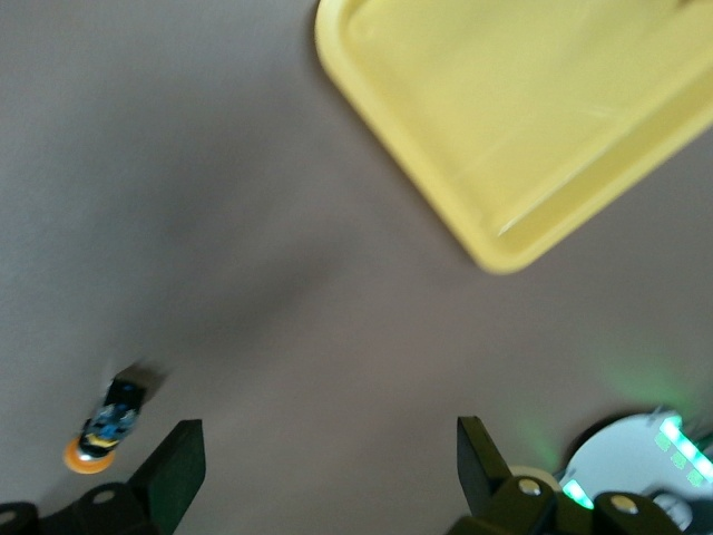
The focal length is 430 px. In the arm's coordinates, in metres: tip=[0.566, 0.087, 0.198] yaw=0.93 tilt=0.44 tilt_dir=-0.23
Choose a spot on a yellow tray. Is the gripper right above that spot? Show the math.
Yellow tray: pixel (524, 110)
Spot straight below the gripper: (294, 220)
Gap right in the picture ≈ 0.184 m
Gap up in the picture ≈ 0.074 m
Picture right, in the arm's axes = (cos(yaw), sin(yaw)) = (cos(0.93), sin(0.93)) = (0.598, 0.802)
Picture up, in the arm's axes = (-sin(yaw), cos(yaw)) = (-0.802, 0.598)
Move = gap right · picture right + gap up · picture up = 0.184 · (0.598, 0.802) + 0.074 · (-0.802, 0.598) = (0.051, 0.192) m
Goal = tip + move = (0.566, 0.087) + (0.051, 0.192) = (0.617, 0.279) m
Length of the move = √(0.051² + 0.192²) = 0.199 m
Lined up (within 0.02 m)? 0.199 ≥ 0.02, so no
